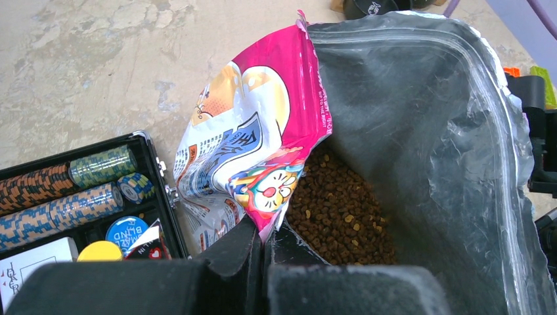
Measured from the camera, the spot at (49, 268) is 0.033 meters away.
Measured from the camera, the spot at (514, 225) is 0.151 meters away.
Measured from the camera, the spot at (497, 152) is 0.159 meters away.
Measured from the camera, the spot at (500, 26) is 0.640 meters away.
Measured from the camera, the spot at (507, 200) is 0.153 meters away.
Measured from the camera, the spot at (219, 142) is 0.171 meters away.
